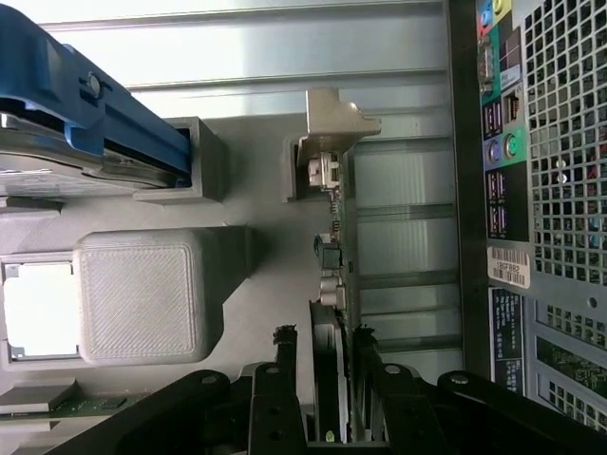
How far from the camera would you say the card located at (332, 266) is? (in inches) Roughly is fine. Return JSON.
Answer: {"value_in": 6}
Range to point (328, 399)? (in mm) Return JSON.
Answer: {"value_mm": 135}
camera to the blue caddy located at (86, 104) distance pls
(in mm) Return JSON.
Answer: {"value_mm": 88}
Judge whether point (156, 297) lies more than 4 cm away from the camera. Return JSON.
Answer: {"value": true}
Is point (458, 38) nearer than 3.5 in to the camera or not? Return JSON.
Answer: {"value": false}
